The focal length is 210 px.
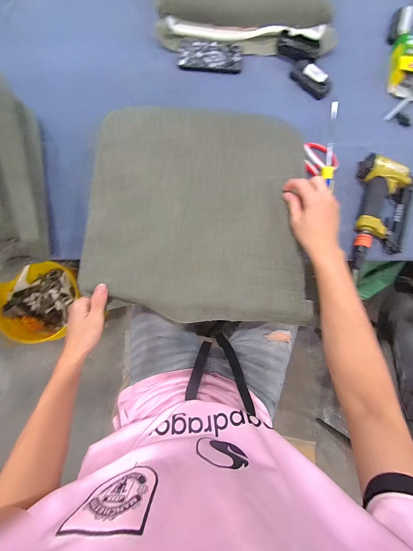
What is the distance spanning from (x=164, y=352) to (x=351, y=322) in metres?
0.384

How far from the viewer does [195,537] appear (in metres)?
0.173

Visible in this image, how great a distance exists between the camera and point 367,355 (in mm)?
320

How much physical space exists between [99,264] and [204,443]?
0.335 m

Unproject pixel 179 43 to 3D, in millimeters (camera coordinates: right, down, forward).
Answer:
(-70, -590, 538)

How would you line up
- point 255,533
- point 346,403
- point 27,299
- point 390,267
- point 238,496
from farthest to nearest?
point 27,299
point 390,267
point 346,403
point 238,496
point 255,533

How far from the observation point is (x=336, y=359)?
35.5cm

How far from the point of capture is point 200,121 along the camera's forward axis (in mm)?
435

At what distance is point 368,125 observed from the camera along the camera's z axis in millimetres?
543

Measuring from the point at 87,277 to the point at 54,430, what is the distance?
24.5 centimetres

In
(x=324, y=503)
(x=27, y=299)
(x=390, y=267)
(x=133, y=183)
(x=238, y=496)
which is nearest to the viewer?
(x=238, y=496)

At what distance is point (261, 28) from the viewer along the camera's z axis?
53.7 cm

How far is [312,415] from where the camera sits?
42.27 inches

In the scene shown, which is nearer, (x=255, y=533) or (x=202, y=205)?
(x=255, y=533)

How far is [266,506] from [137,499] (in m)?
0.126

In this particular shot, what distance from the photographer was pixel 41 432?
0.314 m

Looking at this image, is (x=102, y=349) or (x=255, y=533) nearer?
(x=255, y=533)

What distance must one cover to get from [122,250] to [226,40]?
1.989 ft

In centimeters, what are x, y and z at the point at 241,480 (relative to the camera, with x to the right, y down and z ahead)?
(3.8, 22.3, 23.0)

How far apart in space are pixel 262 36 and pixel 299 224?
538 millimetres

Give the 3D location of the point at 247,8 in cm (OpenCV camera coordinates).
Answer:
(10.4, -68.5, 54.2)

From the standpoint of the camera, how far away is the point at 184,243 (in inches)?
15.88
